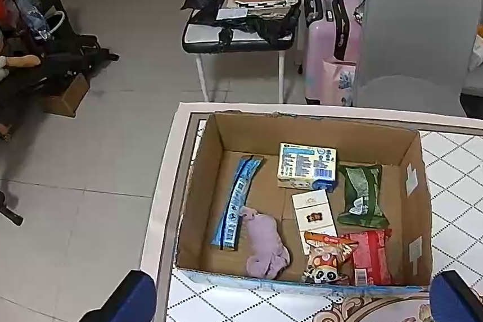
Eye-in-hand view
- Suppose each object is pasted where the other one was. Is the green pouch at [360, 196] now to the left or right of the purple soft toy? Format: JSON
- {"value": "left"}
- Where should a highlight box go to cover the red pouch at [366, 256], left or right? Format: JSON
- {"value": "right"}
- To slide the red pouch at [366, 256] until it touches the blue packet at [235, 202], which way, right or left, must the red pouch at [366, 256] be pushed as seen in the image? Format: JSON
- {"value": "left"}
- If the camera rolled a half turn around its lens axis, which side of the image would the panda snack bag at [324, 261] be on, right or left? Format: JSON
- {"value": "left"}
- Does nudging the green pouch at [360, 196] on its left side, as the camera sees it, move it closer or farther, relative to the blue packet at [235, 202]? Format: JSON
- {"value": "farther"}
